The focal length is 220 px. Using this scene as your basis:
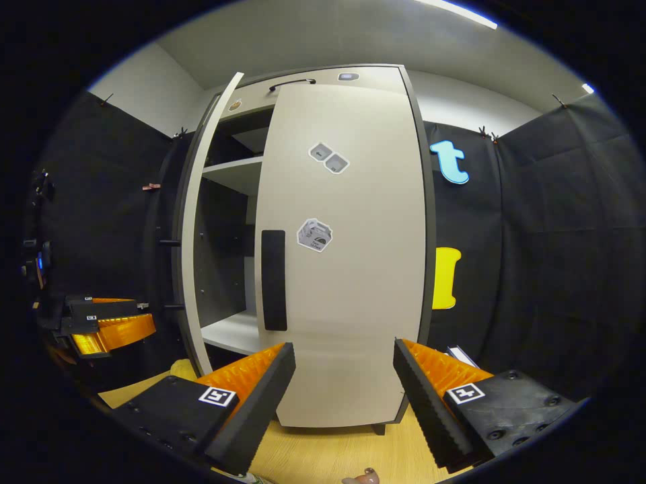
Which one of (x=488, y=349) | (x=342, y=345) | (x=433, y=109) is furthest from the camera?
(x=433, y=109)

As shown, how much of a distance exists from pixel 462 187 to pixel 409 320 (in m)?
0.91

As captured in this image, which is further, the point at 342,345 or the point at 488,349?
the point at 488,349

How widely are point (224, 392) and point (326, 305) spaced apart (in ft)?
0.72

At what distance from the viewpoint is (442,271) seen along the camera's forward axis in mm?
832

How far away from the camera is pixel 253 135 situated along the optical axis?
21.34 inches

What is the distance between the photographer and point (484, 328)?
2.675 ft

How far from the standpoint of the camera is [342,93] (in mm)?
291

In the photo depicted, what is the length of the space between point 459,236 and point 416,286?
2.469 ft

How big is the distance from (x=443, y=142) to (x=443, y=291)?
84.6 cm

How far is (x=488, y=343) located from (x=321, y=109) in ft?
4.50

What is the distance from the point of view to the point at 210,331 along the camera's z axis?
44.3cm

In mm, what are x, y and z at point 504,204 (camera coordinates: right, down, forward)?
(971, -241, 839)

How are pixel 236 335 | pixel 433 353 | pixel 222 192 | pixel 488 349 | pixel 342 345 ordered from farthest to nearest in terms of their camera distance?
pixel 488 349 > pixel 222 192 > pixel 236 335 > pixel 342 345 > pixel 433 353

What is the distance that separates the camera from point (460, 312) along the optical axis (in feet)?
2.72

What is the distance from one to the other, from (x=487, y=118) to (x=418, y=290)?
1.58m

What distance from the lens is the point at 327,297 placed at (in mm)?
277

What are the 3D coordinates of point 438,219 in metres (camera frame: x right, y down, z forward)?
(0.506, -0.116, 0.845)

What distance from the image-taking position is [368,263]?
0.28 m

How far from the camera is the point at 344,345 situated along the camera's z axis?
27.6 cm

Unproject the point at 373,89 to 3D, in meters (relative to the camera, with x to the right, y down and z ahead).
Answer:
(0.084, -0.321, 0.294)

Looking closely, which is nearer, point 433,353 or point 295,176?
point 433,353

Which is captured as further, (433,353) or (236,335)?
(236,335)
